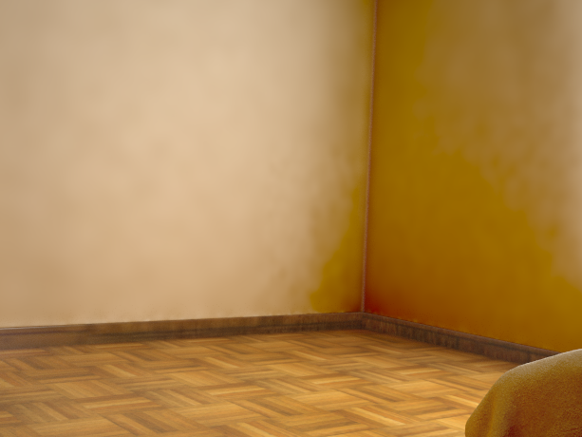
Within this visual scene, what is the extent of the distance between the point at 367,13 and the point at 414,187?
3.88 feet

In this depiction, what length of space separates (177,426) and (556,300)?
2.23 meters

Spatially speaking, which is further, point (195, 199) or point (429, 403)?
point (195, 199)

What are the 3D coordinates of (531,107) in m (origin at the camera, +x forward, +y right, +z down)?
(4.41, 1.26, -0.58)

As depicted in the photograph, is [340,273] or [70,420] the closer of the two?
[70,420]

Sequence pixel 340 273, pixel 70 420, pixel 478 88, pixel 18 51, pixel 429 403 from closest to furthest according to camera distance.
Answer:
1. pixel 70 420
2. pixel 429 403
3. pixel 18 51
4. pixel 478 88
5. pixel 340 273

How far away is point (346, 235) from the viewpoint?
5.29 metres

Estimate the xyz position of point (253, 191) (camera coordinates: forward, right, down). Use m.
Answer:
(4.83, -0.22, -0.16)

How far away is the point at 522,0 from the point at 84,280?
2730mm

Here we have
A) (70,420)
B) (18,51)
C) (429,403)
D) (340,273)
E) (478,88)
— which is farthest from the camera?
(340,273)

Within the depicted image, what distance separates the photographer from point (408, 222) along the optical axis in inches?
200

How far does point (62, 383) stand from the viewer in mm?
3374

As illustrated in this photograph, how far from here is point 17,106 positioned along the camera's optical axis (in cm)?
396

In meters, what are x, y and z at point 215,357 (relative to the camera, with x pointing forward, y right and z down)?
(4.10, -0.36, 0.66)

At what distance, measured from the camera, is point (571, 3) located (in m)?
4.22

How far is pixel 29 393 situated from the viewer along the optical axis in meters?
3.18

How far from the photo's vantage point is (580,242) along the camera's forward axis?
13.7 ft

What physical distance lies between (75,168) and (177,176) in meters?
0.59

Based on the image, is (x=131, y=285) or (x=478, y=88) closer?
(x=131, y=285)

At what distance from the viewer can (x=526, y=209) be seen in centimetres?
443

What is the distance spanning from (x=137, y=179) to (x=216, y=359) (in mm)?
1024

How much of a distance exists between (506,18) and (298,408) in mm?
2501

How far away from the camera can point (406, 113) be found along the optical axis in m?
5.12
